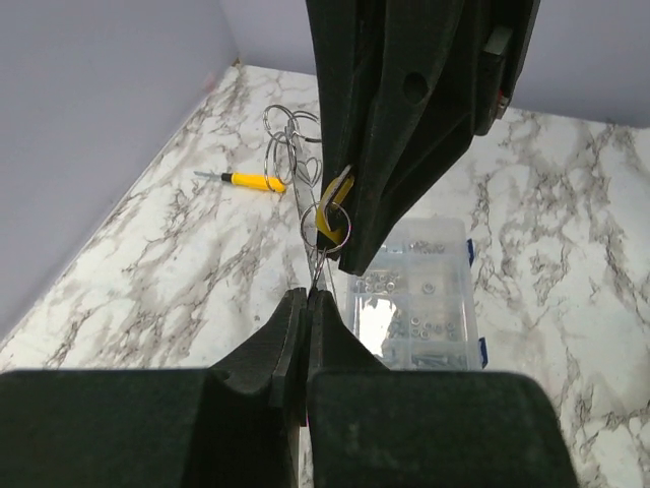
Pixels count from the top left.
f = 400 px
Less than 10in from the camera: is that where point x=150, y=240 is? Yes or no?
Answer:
no
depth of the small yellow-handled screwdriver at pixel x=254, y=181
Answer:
Roughly 22.8in from the viewpoint.
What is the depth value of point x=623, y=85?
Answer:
About 22.5in.
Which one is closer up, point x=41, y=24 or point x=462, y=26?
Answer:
Point x=462, y=26, it seems.
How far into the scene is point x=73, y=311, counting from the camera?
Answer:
Depth: 20.0in.
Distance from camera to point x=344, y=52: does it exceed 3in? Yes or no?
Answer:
yes
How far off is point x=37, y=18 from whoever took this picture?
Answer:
It's about 17.4in away.
